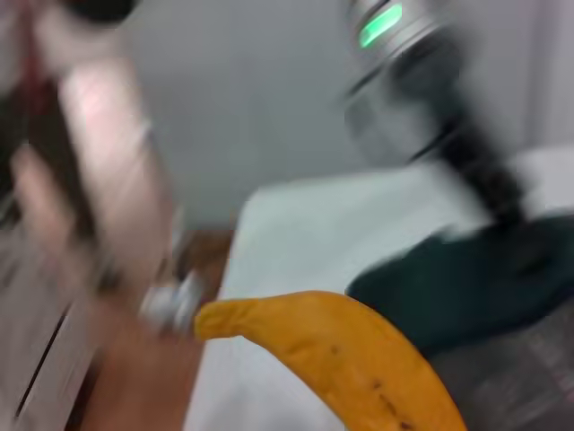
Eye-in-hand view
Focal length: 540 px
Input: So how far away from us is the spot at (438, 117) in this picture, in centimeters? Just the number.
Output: 35.5
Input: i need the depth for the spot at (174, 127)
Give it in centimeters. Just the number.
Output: 171.4
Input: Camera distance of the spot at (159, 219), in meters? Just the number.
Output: 1.983
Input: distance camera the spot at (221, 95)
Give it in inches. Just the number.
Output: 63.4
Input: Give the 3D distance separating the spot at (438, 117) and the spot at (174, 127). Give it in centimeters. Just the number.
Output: 145.4
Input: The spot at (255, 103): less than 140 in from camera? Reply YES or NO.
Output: YES
